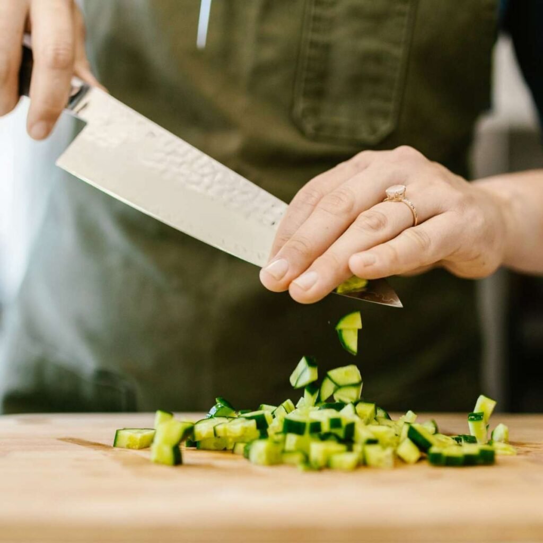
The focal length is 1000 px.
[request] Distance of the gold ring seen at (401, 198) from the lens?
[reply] The depth is 0.493 meters.
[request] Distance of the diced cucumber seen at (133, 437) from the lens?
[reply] The depth is 0.471 meters.
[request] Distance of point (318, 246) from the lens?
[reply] The depth is 0.475 meters.
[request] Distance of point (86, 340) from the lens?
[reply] The depth is 0.634 meters.
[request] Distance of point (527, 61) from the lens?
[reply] The depth is 0.648 meters.
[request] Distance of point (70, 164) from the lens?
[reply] The depth is 0.544 meters.
